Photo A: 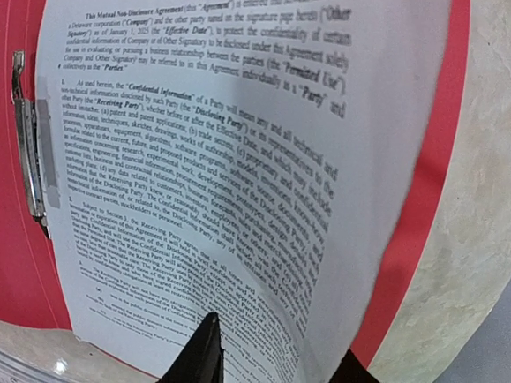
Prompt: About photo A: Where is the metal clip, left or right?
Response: left

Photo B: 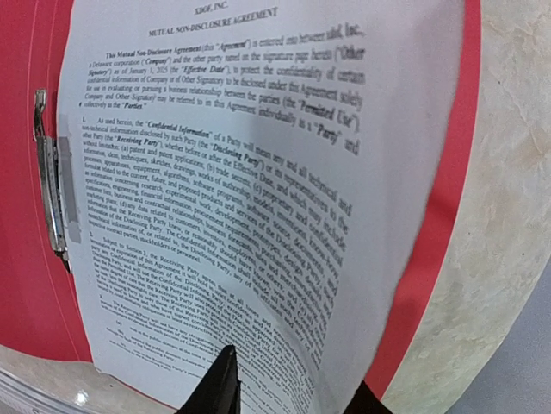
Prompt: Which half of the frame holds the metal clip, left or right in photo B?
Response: left

